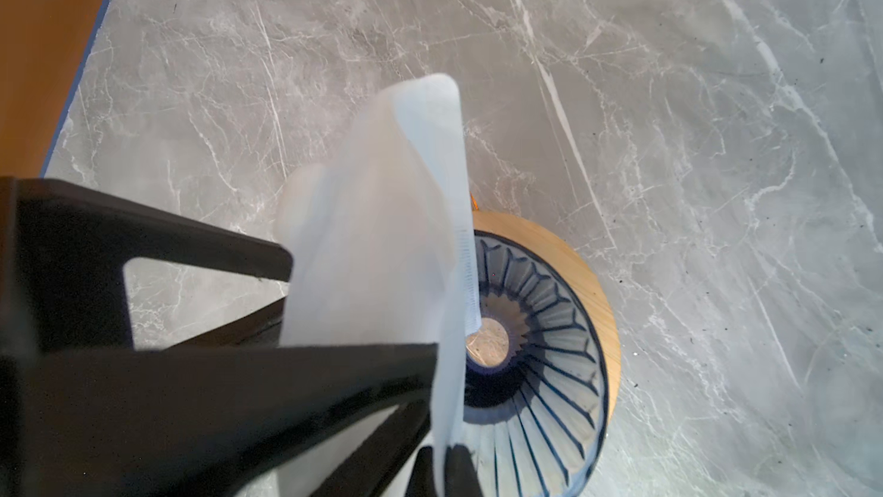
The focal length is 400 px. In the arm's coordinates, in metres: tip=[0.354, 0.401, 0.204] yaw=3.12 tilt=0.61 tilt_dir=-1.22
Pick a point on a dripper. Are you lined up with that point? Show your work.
Dripper: pixel (536, 373)
Going straight down, the gripper lands at: (495, 372)
Offset right in the image ≈ 0.019 m
Offset up in the image ≈ 0.003 m
Image right, in the arm's axes = (cos(yaw), sin(yaw)) = (cos(3.12), sin(3.12)) = (-1.000, 0.022)
Image up, in the arm's axes = (-sin(yaw), cos(yaw)) = (-0.022, -1.000)
Move = offset right * image right + offset up * image up = 0.019 * (-1.000, 0.022) + 0.003 * (-0.022, -1.000) = (-0.019, -0.003) m
Goal = tip + move = (0.354, 0.401) + (-0.019, -0.003) = (0.335, 0.398) m
Length of the move = sqrt((-0.019)^2 + (-0.003)^2) = 0.019 m
Lined up (within 0.02 m)? 0.019 < 0.02, so yes
